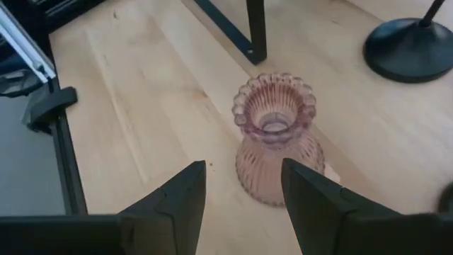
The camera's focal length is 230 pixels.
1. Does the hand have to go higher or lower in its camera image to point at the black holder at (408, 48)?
Up.
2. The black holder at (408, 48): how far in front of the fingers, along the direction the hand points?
10.4 centimeters.
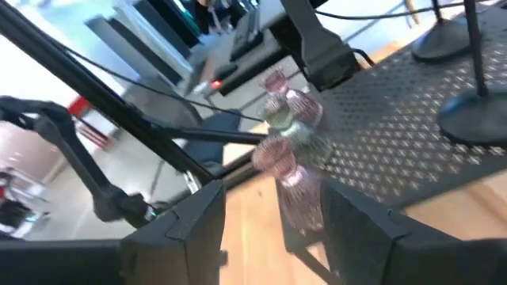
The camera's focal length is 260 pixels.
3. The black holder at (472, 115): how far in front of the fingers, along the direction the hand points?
12.7 centimeters.
